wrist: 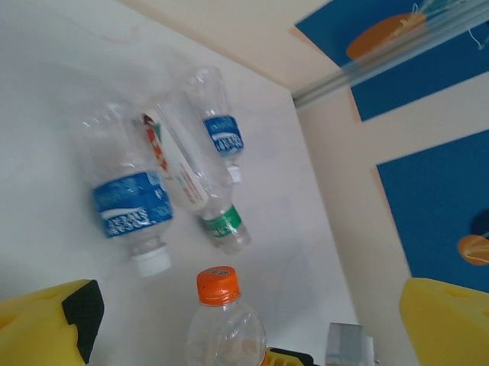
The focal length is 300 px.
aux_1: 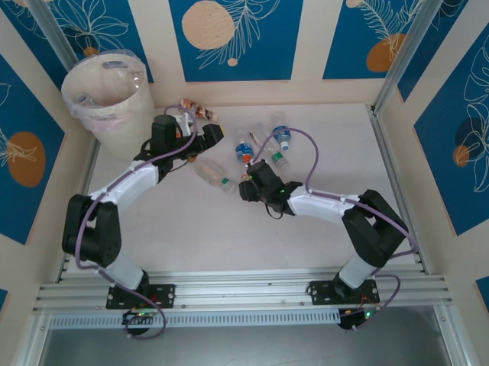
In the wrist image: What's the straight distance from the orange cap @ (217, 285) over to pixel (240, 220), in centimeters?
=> about 16.2 cm
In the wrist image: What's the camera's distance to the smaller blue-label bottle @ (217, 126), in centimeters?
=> about 38.2 cm
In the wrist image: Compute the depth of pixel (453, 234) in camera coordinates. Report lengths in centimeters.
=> about 62.8 cm
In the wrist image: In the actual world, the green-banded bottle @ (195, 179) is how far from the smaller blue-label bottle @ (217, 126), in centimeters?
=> about 9.2 cm
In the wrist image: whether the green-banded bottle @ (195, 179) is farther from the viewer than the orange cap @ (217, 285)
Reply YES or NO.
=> YES
